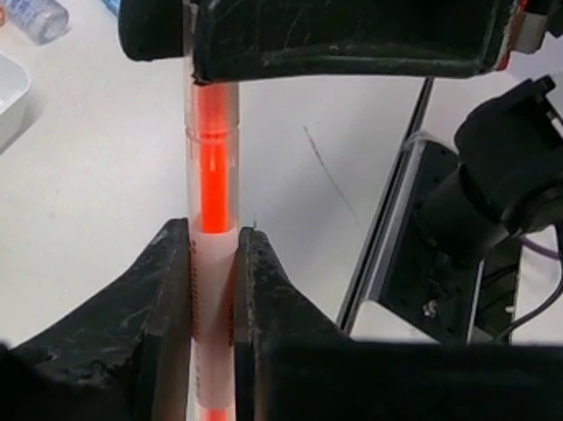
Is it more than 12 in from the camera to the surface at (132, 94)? yep
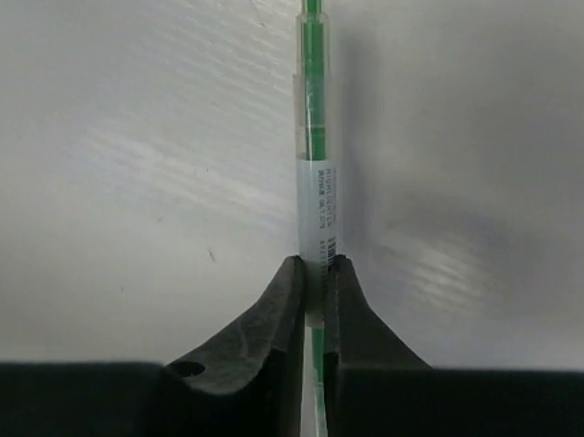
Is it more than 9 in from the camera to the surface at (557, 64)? nope
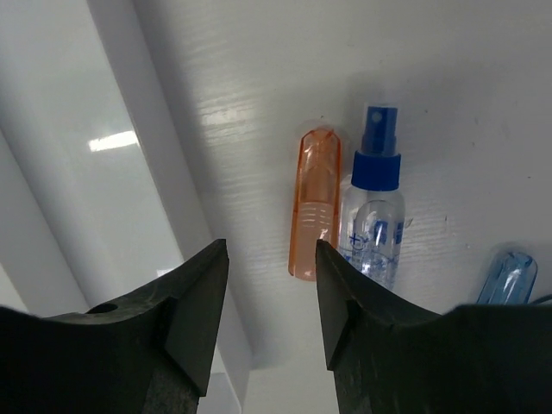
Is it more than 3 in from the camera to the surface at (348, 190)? yep
